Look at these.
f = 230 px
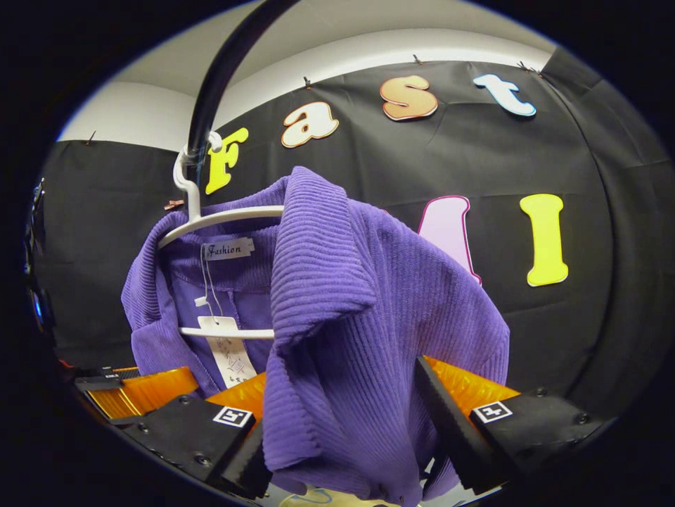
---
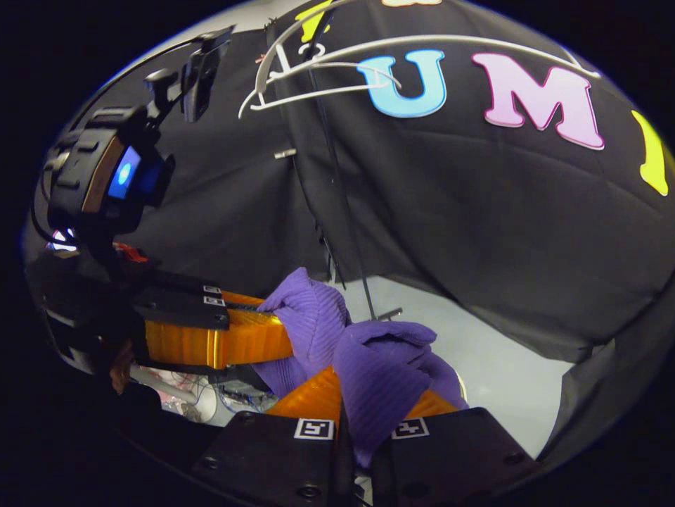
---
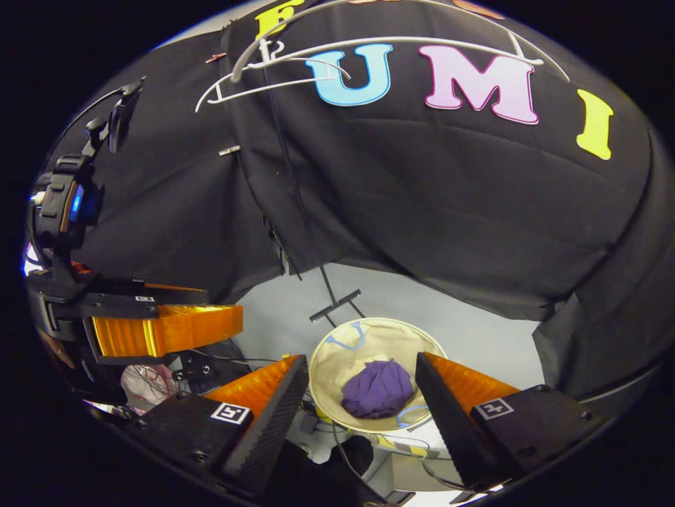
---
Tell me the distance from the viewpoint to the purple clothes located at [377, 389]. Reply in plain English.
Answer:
Close to 65.6 centimeters.
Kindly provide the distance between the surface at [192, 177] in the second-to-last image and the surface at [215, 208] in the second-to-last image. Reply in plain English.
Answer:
Around 21.8 centimeters, point to point.
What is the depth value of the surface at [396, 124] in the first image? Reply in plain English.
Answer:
It's roughly 58.1 centimeters from the lens.
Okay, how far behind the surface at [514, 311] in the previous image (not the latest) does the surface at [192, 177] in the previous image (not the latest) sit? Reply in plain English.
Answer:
I'd say 15.9 centimeters.
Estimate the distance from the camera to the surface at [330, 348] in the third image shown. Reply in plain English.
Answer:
The depth is 62.1 centimeters.
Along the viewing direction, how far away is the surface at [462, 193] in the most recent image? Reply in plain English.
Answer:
It's 63.4 centimeters away.
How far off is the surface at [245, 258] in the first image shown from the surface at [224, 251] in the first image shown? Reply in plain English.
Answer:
Around 1.9 centimeters, point to point.
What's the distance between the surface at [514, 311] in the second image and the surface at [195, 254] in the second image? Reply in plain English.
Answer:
Around 155.4 centimeters, point to point.
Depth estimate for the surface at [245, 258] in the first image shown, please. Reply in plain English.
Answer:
Approximately 15.4 centimeters.
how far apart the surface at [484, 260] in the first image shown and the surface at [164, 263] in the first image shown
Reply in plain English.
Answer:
Just about 59.6 centimeters.
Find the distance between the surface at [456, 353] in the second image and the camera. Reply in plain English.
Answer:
The depth is 82.7 centimeters.
